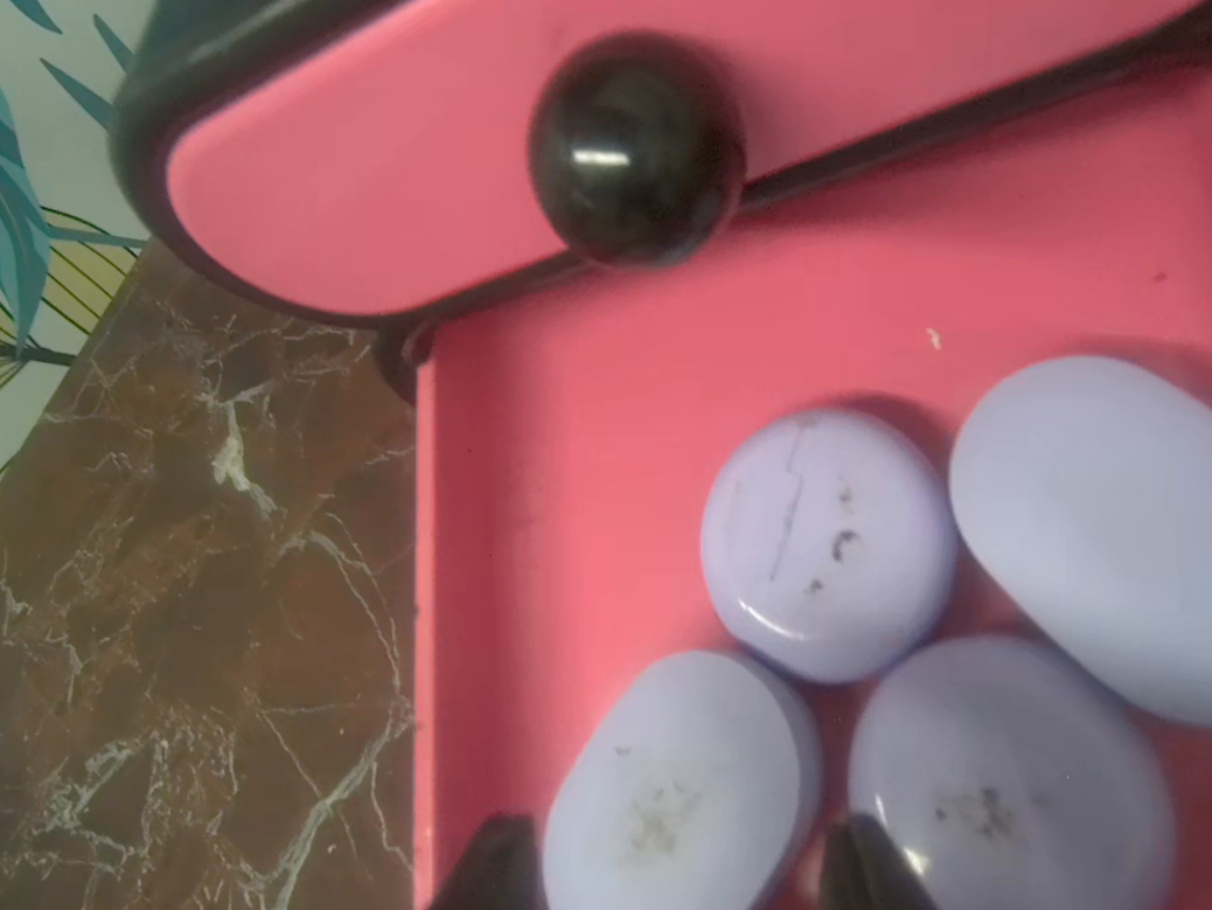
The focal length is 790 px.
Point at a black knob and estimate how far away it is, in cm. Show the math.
Position in the image: (633, 139)
Edges: (529, 150), (743, 150)
Apparent span = 743 - 529 = 214 px
Physical span ≈ 2.8 cm
Distance from the camera = focal length · physical span / apparent span = 790 · 2.8 / 214 = 10.3 cm
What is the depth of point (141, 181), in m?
0.130
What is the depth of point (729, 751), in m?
0.146
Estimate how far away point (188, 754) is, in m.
0.325
